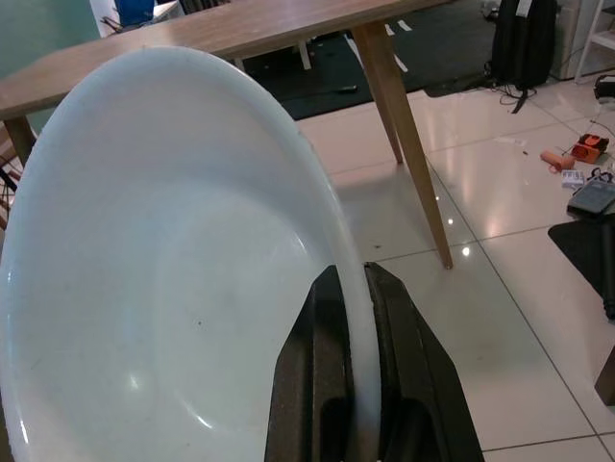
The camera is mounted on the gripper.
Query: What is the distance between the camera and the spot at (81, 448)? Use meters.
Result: Roughly 0.126 m
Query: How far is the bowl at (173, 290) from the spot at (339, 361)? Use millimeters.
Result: Roughly 90 mm
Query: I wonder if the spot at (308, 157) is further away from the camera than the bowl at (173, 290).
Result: No
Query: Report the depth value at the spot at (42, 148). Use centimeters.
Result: Roughly 11.5 cm
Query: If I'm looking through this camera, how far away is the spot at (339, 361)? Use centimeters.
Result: Roughly 6.6 cm
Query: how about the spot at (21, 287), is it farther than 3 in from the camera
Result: Yes
